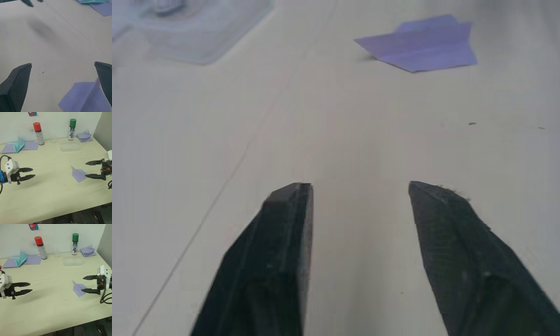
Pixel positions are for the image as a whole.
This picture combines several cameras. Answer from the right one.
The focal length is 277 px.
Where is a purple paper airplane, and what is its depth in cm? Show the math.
Pixel: (420, 51)
Opposite edges: (370, 53), (469, 38)
Size in pixels = sqrt((469 - 370)^2 + (53 - 38)^2) = 100 px
Actual size ≈ 12.4 cm
Depth = focal length * actual size / size in pixels = 277 * 12.4 / 100 = 34.3 cm
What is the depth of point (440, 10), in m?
0.388
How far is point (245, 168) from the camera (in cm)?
27.7
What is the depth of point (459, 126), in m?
0.264
